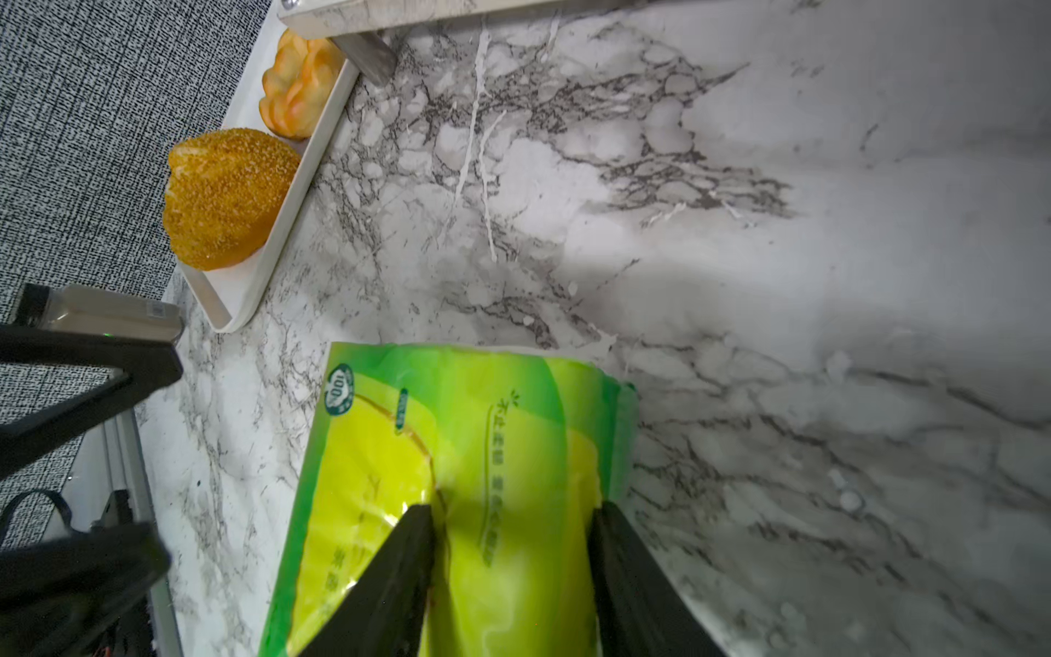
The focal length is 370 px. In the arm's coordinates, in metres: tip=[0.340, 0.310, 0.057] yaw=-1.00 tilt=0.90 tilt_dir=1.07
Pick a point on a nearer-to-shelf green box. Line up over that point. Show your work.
Nearer-to-shelf green box: at (454, 444)
Spot straight below the gripper: (514, 528)
Gap right in the picture ≈ -0.006 m
Gap up in the picture ≈ 0.019 m
Picture right, in the arm's axes = (cos(yaw), sin(yaw)) = (cos(-1.00), sin(-1.00)) = (0.540, -0.841)
Picture up, in the arm's axes = (-sin(yaw), cos(yaw)) = (0.841, 0.540)
Move = gap right × picture right + gap up × picture up = -0.006 × (0.540, -0.841) + 0.019 × (0.841, 0.540) = (0.013, 0.015) m
Target = tip + move = (0.340, 0.310) + (0.013, 0.015) = (0.353, 0.325) m
Length of the move = √(0.013² + 0.015²) = 0.01985 m
Already lined up (within 0.02 m)? 0.01985 < 0.02, so yes
